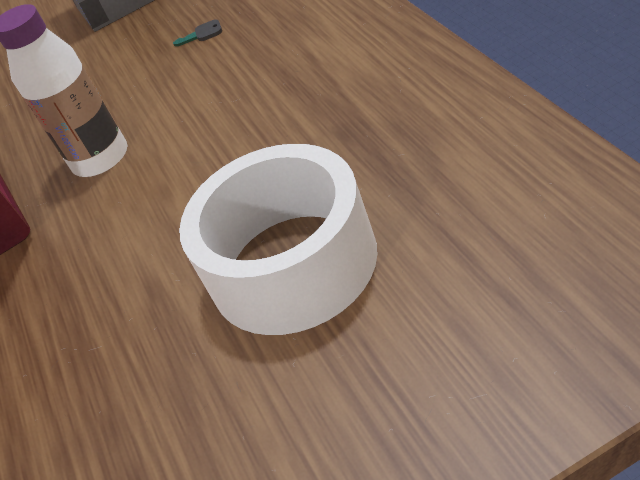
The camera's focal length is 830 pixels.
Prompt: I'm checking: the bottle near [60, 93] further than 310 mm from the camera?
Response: yes

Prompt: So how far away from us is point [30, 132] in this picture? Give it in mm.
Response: Its depth is about 654 mm.

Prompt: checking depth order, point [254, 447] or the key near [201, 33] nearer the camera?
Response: Point [254, 447], it seems.

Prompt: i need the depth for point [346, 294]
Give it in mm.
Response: 436 mm, roughly.

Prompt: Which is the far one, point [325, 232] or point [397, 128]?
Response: That's point [397, 128].

